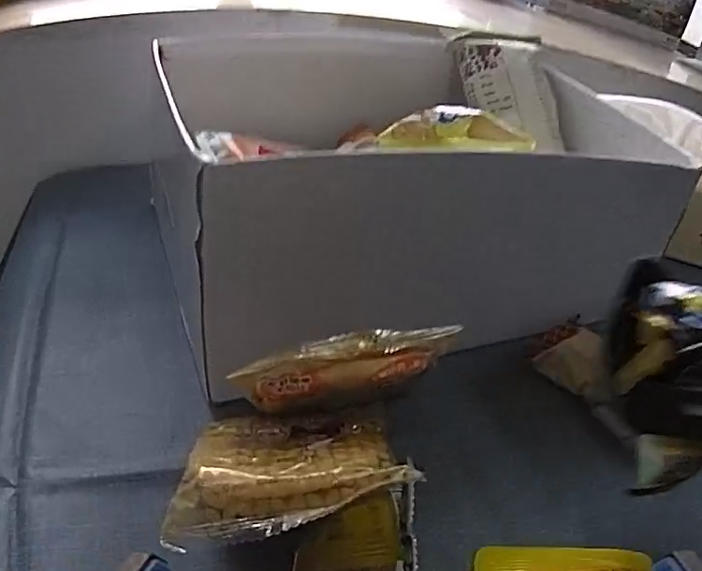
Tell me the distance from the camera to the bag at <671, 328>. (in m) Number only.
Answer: 0.177
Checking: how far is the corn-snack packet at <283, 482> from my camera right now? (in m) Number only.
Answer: 0.175
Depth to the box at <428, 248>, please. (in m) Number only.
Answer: 0.255
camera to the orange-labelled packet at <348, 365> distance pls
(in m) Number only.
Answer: 0.205
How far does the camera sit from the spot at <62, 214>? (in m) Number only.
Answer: 0.386
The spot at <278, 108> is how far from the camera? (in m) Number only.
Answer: 0.397
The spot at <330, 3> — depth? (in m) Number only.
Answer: 0.463
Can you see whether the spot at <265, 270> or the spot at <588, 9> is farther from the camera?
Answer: spot at <588, 9>
